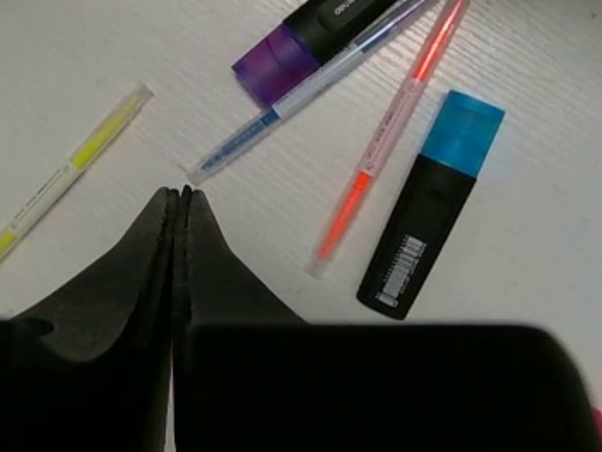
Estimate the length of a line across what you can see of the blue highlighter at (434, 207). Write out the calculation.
Actual span ≈ 2.6 cm
Edge pixels: (401, 193), (457, 218)
Apparent span = √((457 - 401)² + (218 - 193)²) = 61 px
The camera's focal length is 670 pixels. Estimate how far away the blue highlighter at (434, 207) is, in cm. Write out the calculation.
Depth = focal length × actual span / apparent span = 670 × 2.6 / 61 = 28.6 cm
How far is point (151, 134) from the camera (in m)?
0.33
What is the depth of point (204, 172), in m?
0.33
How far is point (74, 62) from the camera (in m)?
0.34
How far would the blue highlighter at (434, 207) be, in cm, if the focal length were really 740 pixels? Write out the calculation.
Depth = focal length × actual span / apparent span = 740 × 2.6 / 61 = 31.5 cm
